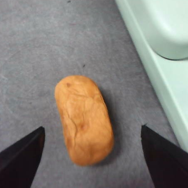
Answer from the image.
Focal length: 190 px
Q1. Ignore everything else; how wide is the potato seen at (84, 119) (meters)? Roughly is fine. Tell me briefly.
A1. Roughly 0.05 metres.

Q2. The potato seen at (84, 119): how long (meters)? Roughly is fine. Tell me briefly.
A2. That's around 0.09 metres.

